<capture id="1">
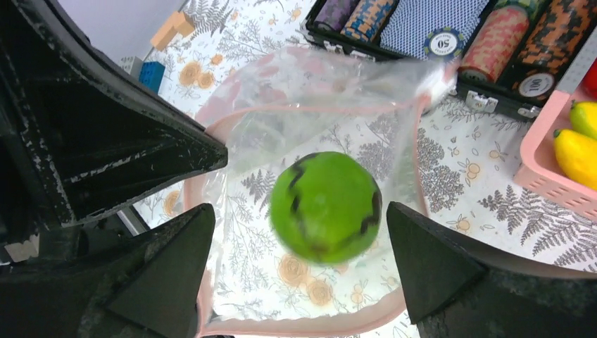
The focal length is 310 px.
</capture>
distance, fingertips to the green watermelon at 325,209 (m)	0.035
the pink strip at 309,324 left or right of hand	right
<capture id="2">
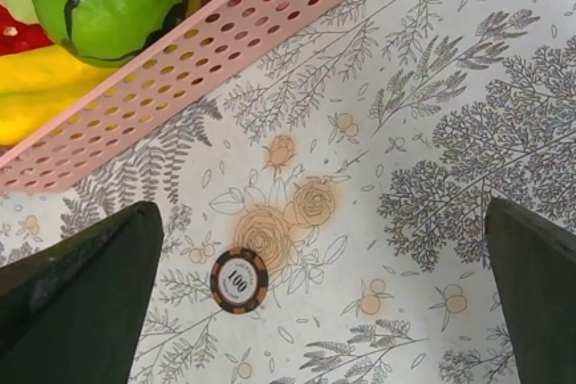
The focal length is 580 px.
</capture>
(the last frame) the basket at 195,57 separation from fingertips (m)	0.212
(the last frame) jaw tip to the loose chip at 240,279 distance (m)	0.218
